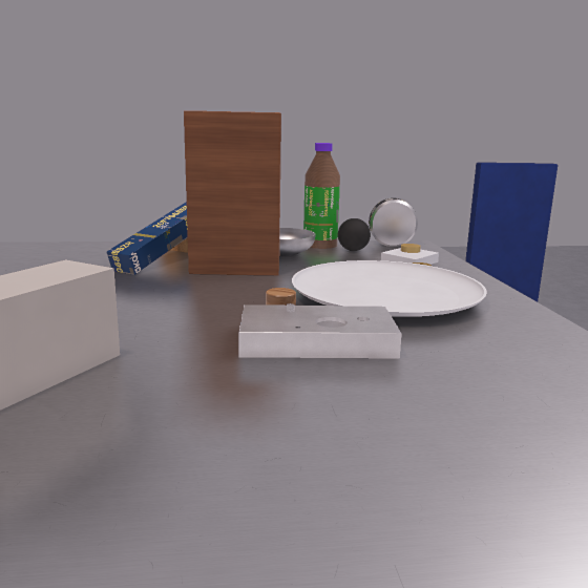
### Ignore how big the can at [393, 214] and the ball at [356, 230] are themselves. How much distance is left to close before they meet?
0.9 inches

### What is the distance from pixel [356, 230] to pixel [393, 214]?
3.8 inches

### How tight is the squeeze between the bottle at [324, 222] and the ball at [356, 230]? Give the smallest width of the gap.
0.4 inches

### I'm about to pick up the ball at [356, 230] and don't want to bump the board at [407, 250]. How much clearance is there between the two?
2.2 inches

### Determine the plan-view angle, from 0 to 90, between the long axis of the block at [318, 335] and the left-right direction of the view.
2 deg

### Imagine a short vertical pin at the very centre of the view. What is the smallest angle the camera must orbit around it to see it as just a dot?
73 deg

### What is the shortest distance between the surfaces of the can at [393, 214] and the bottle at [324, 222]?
2.2 inches

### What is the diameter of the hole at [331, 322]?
1.2 inches

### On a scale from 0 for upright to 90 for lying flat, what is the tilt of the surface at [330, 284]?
88 deg

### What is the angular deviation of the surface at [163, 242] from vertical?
0 deg

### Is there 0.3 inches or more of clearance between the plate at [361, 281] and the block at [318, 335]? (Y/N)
N

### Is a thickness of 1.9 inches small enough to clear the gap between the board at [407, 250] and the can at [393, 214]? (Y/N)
Y

